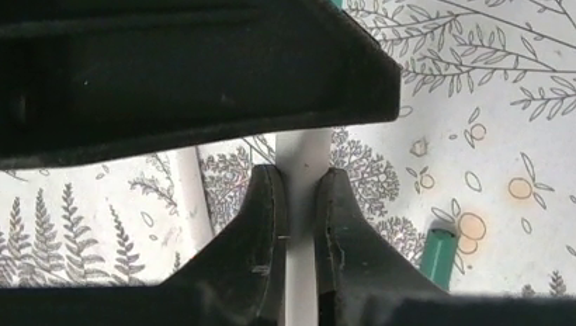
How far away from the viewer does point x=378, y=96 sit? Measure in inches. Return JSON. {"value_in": 5.0}
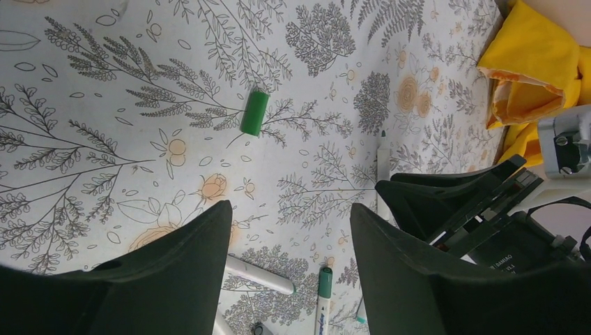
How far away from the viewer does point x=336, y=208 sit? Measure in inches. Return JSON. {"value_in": 11.9}
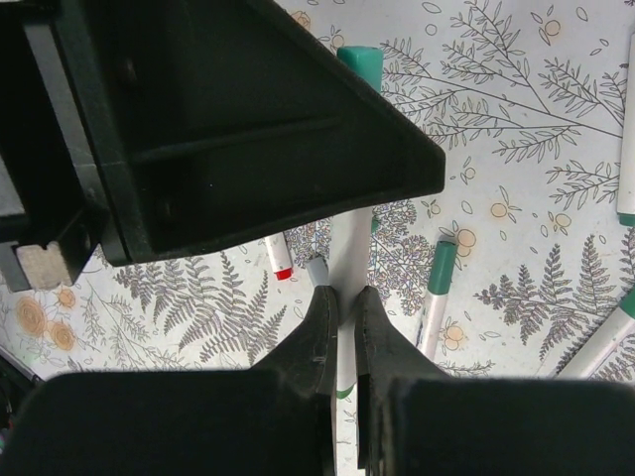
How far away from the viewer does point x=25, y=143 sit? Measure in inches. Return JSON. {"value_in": 3.2}
